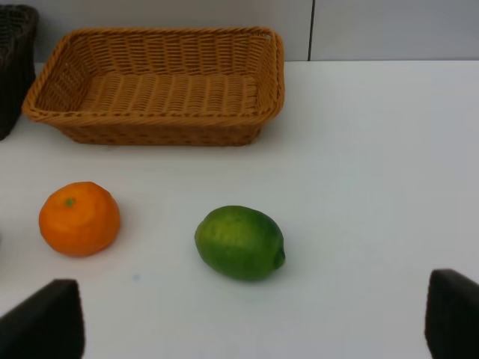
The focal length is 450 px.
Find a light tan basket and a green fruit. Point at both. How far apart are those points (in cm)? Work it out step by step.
Light tan basket: at (157, 86), depth: about 63.3 cm
Green fruit: at (240, 242), depth: about 38.5 cm
Offset across the image: about 21.9 cm
Depth offset = 63.3 - 38.5 = 24.8 cm
Distance = sqrt(offset across the image^2 + depth offset^2) = sqrt(21.9^2 + 24.8^2) = 33.1 cm
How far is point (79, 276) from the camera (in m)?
0.435
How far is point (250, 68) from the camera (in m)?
0.635
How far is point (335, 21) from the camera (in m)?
0.627
